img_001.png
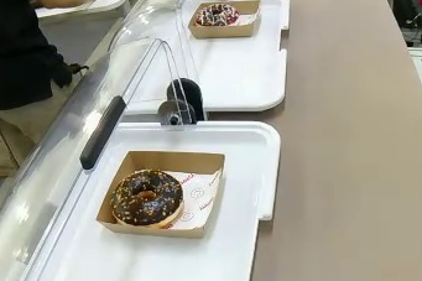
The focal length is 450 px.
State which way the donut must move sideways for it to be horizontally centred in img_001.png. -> Right.
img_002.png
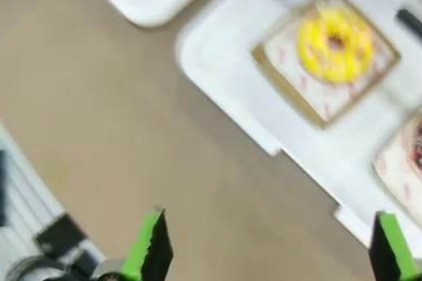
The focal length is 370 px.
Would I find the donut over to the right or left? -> Right.
